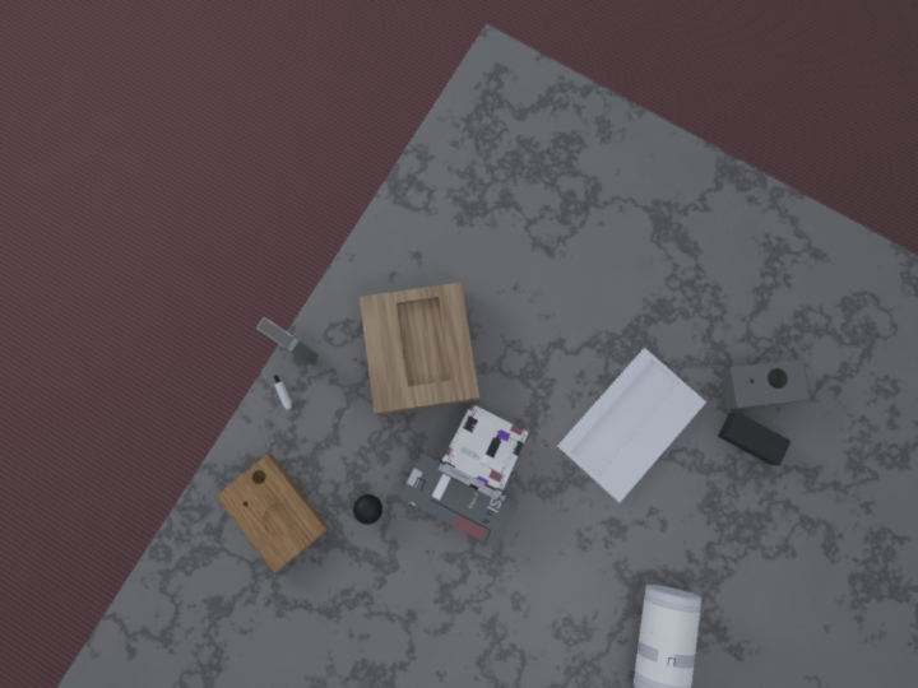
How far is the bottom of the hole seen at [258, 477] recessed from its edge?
roughly 1.3 centimeters
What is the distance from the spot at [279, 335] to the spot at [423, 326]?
roughly 18.0 centimeters
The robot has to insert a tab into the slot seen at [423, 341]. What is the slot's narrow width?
roughly 5.3 centimeters
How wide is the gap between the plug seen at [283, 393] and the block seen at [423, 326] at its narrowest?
roughly 10.4 centimeters
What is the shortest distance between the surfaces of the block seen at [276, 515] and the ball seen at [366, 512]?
roughly 3.6 centimeters
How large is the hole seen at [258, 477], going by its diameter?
roughly 1.7 centimeters
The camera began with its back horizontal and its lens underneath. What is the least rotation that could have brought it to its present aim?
roughly 9°
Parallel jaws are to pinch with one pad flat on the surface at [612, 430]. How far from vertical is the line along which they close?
roughly 0°
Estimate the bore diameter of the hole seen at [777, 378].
roughly 2.5 centimeters
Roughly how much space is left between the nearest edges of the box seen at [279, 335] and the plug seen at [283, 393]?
roughly 3.5 centimeters
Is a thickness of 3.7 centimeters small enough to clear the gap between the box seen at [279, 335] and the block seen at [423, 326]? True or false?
true
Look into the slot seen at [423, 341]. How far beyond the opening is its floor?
roughly 1.0 centimeters
